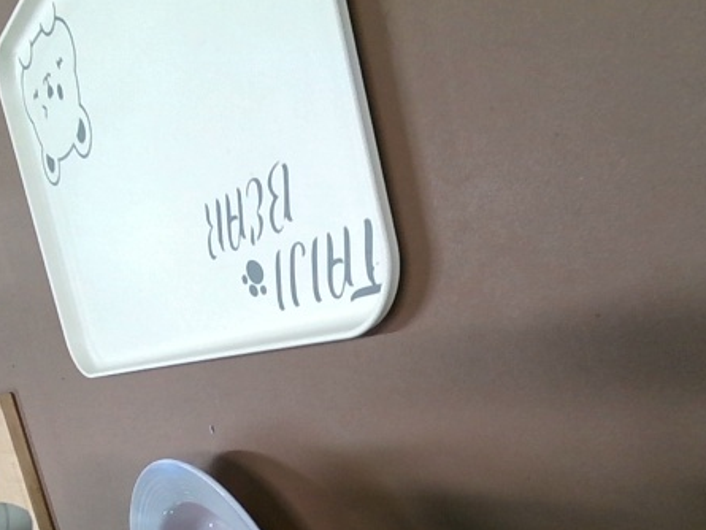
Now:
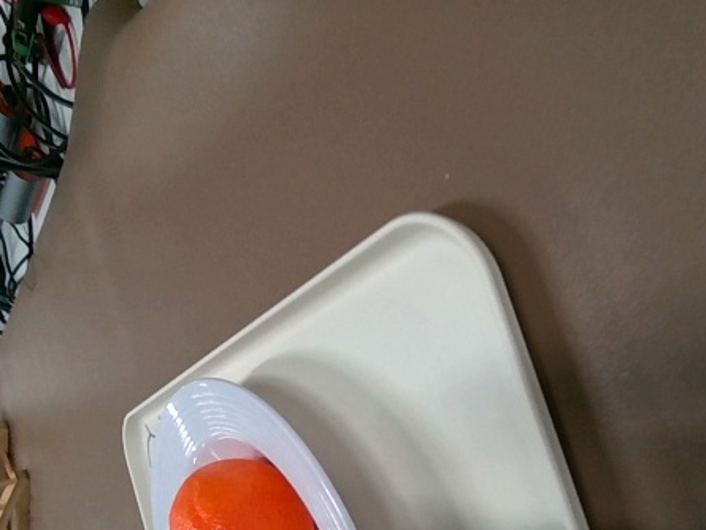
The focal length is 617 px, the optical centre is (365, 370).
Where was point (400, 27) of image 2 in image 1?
out of view
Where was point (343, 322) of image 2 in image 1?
out of view
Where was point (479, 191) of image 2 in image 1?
out of view
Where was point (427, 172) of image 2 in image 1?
out of view
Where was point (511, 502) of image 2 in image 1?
out of view
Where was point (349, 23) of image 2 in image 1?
out of view
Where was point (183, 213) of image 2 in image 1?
out of view
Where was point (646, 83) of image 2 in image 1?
out of view
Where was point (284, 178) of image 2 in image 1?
out of view
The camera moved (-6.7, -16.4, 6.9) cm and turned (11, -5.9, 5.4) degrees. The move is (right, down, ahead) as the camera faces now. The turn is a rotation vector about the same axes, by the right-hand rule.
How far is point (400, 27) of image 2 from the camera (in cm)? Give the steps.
In image 1: out of view, so can't triangulate
Estimated depth ≈ 21.7 cm
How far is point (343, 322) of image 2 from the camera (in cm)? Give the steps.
In image 1: out of view, so can't triangulate
Estimated depth ≈ 26.1 cm
